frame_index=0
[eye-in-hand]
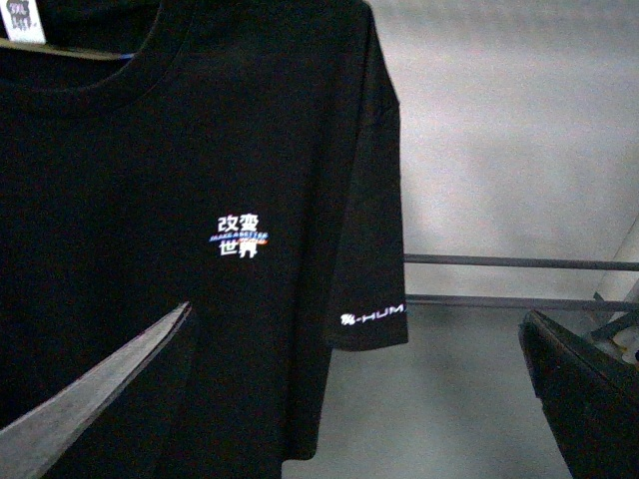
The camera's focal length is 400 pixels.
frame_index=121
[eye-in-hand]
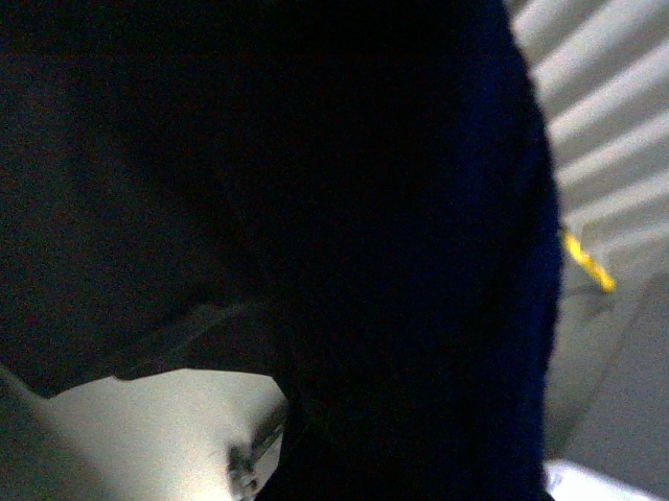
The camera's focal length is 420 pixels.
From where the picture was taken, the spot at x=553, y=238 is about 2.7 inches away.
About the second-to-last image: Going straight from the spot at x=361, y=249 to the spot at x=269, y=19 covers 7.9 inches.
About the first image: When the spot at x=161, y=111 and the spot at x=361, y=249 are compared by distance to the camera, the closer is the spot at x=161, y=111.
